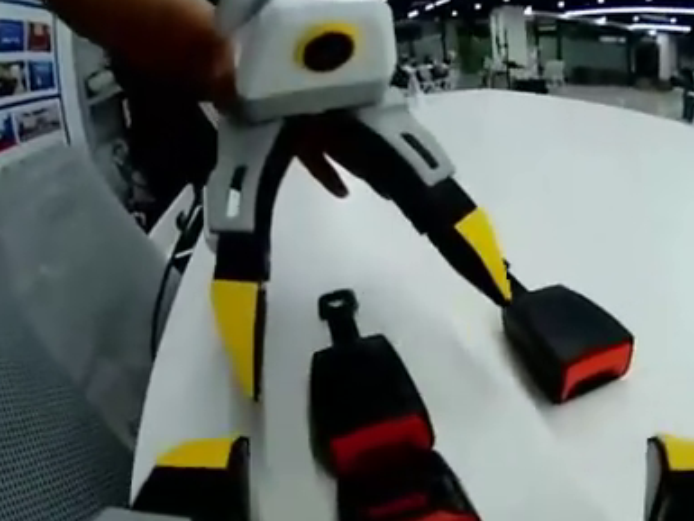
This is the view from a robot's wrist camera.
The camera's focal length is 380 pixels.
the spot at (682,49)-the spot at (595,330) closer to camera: spot at (595,330)
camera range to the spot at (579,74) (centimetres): 474.9
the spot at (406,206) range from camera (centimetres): 19.1
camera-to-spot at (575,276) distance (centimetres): 24.5
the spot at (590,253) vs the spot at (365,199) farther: spot at (365,199)
